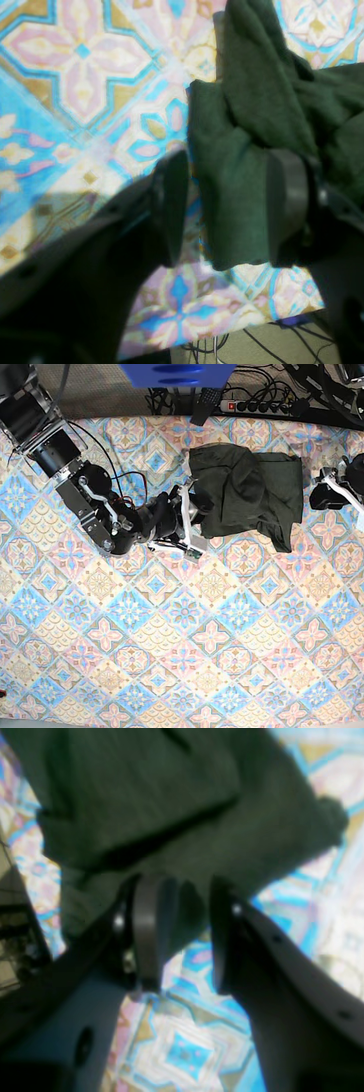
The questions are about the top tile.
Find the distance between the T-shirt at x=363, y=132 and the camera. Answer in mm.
I'd say 190 millimetres.

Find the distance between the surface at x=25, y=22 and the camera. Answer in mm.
I'd say 191 millimetres.

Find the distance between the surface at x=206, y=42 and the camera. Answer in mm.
I'd say 210 millimetres.

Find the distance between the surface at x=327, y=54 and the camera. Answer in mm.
I'd say 227 millimetres.

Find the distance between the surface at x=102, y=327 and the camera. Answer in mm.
I'd say 78 millimetres.

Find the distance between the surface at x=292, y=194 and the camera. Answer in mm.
I'd say 84 millimetres.

